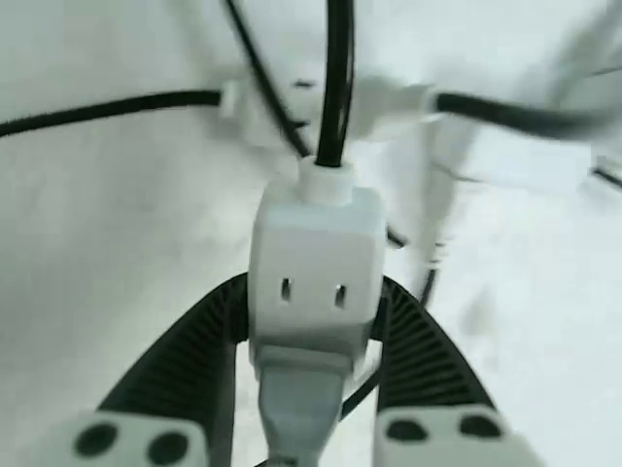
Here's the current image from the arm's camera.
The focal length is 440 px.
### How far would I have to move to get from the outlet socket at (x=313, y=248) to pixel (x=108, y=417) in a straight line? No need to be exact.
roughly 0.05 m

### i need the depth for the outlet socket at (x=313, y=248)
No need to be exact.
Maybe 0.10 m.

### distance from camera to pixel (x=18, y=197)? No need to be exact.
It's about 0.16 m away.

